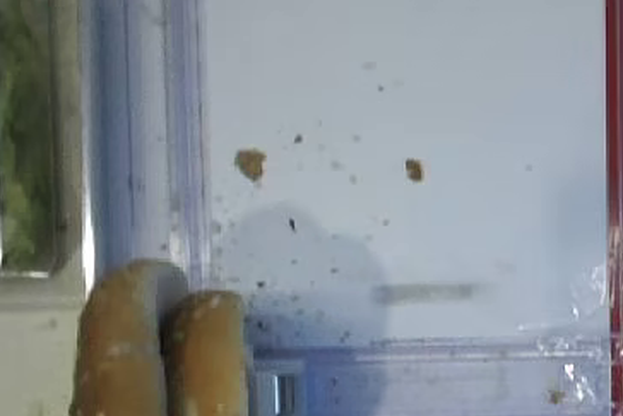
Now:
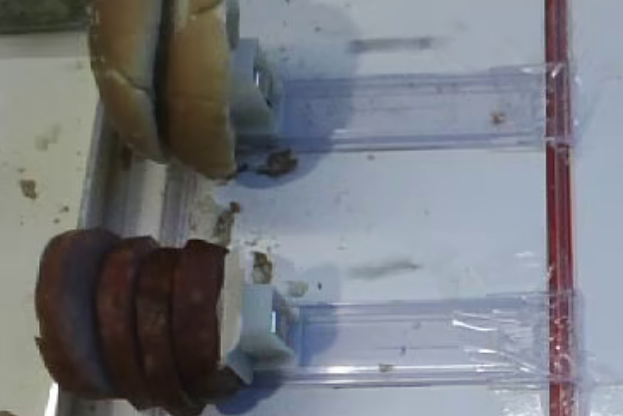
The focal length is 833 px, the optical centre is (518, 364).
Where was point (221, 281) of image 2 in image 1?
out of view
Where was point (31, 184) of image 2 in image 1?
out of view
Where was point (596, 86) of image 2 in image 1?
out of view
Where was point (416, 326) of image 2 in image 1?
out of view
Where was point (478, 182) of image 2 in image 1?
out of view
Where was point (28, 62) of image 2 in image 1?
out of view
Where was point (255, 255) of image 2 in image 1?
out of view
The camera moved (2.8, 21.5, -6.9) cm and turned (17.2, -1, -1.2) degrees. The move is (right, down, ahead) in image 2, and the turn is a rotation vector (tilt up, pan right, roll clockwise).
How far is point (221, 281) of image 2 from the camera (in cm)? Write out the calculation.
Same point in image 1: out of view, so can't triangulate
Estimated depth ≈ 30.0 cm
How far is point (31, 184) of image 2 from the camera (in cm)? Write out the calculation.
Same point in image 1: out of view, so can't triangulate
Estimated depth ≈ 37.3 cm
